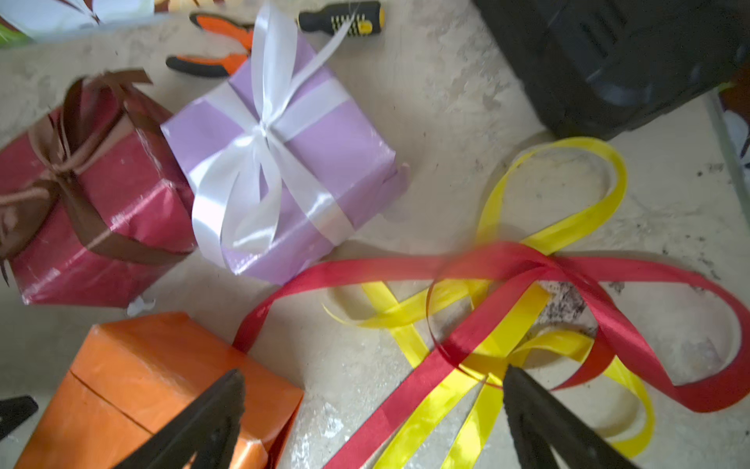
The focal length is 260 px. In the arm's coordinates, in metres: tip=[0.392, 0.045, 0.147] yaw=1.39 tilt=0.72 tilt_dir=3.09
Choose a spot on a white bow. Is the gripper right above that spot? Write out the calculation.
White bow: at (260, 133)
Spot straight below the gripper: (392, 339)
Offset right in the image: about -0.084 m
Offset up in the image: about 0.131 m
Image right, in the arm's axes = (cos(yaw), sin(yaw)) = (cos(1.39), sin(1.39)) = (0.180, 0.984)
Image up, in the arm's axes = (-sin(yaw), cos(yaw)) = (-0.984, 0.180)
Move = offset right * image right + offset up * image up = -0.084 * (0.180, 0.984) + 0.131 * (-0.984, 0.180) = (-0.144, -0.059) m
Target = tip + move = (0.392, 0.045) + (-0.144, -0.059) = (0.248, -0.014) m
Distance to move = sqrt((-0.144)^2 + (-0.059)^2) = 0.156 m
Lined up (within 0.02 m)? 0.156 >= 0.02, so no
